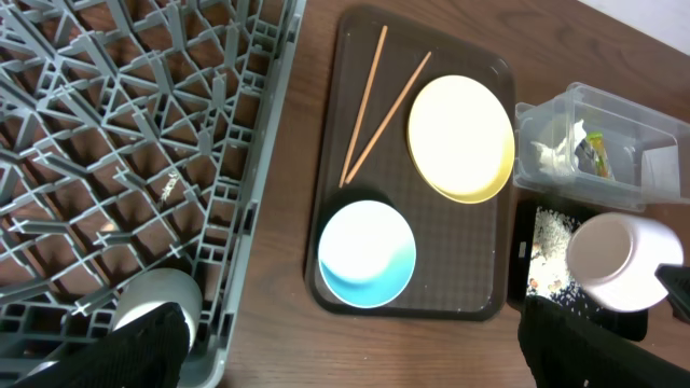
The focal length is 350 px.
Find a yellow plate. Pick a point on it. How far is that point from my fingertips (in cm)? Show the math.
Where the fingertips would meet: at (344, 318), depth ~ 9.5 cm
Yellow plate: at (460, 141), depth ~ 52.0 cm
Ahead = object depth - fingertip depth = 52.0 - 9.5 = 42.5 cm
Right of the fingertips ~ 16.9 cm
Down from the fingertips ~ -11.2 cm
Total distance = sqrt(ahead**2 + right**2 + down**2) = sqrt(42.5**2 + 16.9**2 + (-11.2)**2) = 47.1 cm
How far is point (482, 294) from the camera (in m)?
0.51
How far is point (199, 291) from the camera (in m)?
0.37
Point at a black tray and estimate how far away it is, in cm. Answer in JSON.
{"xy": [456, 287], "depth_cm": 49.4}
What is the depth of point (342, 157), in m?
0.45
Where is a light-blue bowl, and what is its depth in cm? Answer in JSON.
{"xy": [368, 292], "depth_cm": 42.1}
